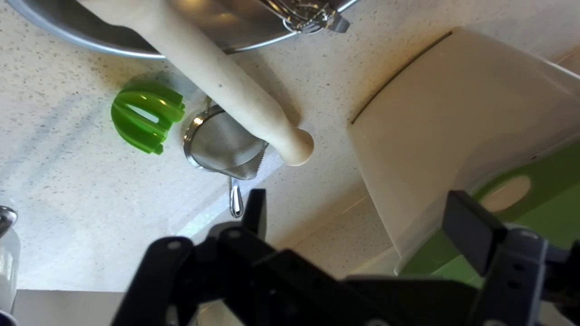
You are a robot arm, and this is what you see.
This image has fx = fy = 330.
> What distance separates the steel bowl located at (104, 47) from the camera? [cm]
I'd estimate 23.7 centimetres.
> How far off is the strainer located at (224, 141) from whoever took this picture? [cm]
Roughly 36.9 centimetres from the viewpoint.
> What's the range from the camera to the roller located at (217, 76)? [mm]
Depth: 261 millimetres.
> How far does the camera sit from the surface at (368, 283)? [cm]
Maybe 9.4 centimetres.
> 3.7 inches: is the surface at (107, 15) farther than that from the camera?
yes
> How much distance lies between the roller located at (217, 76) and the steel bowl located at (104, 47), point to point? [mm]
I'd say 80 millimetres.
